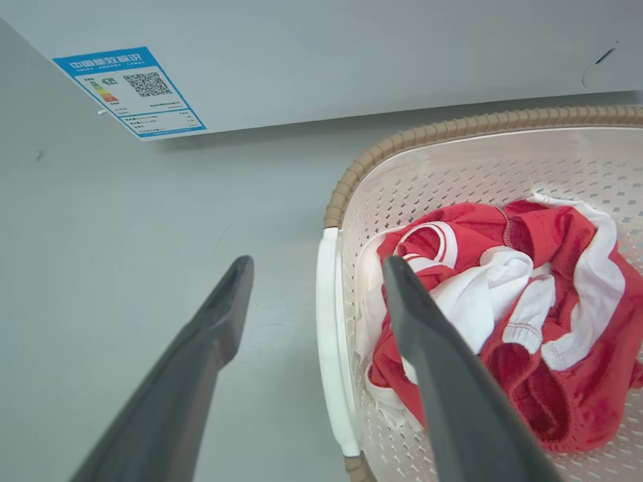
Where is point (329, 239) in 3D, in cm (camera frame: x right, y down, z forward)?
(0.4, 0.0, 18.1)

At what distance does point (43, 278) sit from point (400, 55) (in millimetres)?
382

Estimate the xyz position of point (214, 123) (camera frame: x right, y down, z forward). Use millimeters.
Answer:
(-103, -113, 313)

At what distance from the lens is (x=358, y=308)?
0.27 metres

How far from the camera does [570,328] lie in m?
0.26

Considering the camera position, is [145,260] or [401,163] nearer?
[401,163]

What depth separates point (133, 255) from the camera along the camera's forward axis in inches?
12.29

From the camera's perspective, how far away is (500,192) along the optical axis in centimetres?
27.3

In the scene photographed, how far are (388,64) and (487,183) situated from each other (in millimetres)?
122

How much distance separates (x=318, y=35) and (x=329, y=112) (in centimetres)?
8.8

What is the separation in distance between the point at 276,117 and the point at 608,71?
30.3 centimetres

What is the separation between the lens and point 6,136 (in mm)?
336

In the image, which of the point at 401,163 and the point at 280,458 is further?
the point at 280,458

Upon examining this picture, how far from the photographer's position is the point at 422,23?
8.79 inches

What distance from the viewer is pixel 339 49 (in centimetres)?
24.1

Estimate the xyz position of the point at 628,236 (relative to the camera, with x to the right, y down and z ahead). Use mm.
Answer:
(262, -4, 270)

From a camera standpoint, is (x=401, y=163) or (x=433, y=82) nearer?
(x=401, y=163)

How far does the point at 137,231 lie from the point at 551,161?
0.36m

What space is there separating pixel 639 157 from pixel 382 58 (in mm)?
196

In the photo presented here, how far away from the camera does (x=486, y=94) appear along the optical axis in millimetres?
308

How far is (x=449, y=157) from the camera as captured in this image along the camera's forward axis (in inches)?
8.45
